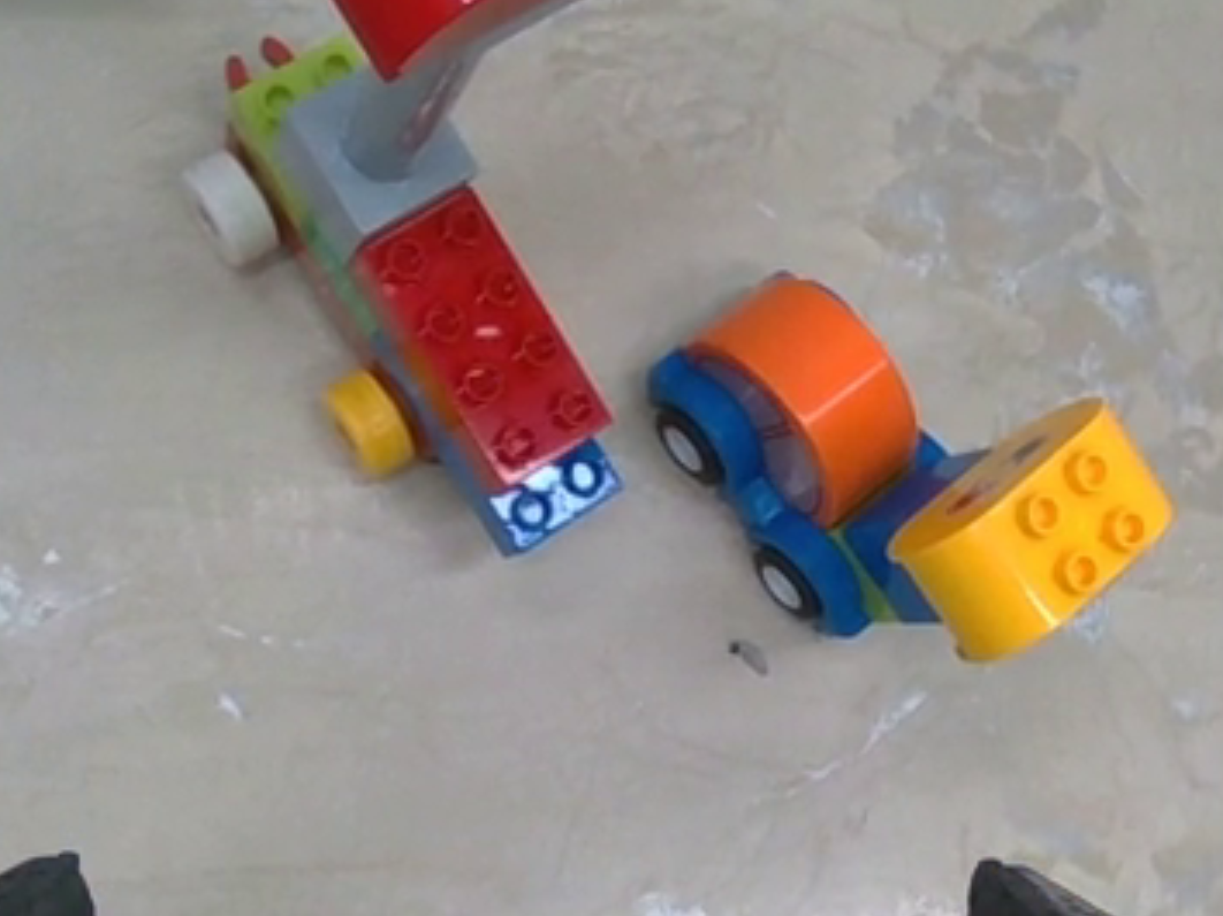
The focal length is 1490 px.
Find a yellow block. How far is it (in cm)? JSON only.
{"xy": [1045, 520], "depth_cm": 32.7}
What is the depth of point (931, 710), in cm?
44.7
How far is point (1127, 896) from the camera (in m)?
0.467
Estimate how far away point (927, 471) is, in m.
0.400
